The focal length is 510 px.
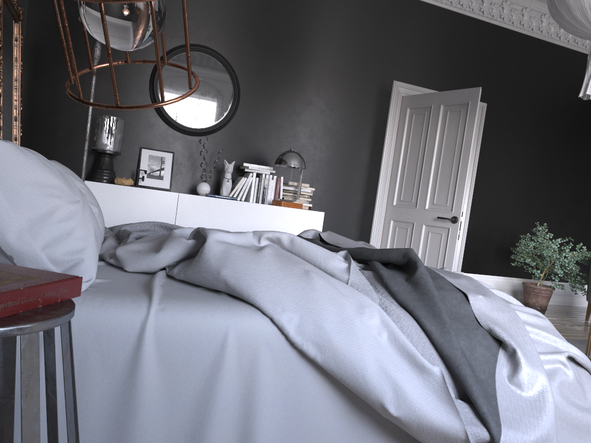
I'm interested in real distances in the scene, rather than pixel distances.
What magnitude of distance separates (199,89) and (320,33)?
152 centimetres

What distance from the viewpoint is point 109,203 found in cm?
448

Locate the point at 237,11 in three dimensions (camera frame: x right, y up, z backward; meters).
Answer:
(-0.61, 2.30, -5.35)

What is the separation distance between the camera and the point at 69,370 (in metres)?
1.03

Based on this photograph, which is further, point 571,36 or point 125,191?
point 571,36

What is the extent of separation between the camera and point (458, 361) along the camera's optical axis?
1.74 m

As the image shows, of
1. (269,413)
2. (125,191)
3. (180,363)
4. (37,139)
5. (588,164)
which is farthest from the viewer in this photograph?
(588,164)

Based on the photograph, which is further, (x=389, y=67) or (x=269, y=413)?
(x=389, y=67)

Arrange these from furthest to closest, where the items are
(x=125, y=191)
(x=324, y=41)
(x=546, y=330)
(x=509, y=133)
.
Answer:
(x=509, y=133) > (x=324, y=41) > (x=125, y=191) > (x=546, y=330)

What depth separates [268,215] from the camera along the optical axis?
197 inches

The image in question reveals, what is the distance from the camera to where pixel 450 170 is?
552 centimetres

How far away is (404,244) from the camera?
5.96 meters

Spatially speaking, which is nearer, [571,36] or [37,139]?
[37,139]

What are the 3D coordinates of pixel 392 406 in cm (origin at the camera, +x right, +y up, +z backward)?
(32, -57, -166)

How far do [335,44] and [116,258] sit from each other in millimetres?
4452

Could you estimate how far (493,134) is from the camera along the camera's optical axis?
6664 mm

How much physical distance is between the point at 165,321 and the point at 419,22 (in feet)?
18.5

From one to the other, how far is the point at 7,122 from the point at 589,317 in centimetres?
641

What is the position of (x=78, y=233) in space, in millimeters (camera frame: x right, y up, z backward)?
(-701, -7, -1655)

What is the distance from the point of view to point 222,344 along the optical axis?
1.63 meters

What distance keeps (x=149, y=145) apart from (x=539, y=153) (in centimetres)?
513

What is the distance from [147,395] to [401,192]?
489 cm

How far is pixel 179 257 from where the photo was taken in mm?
1988
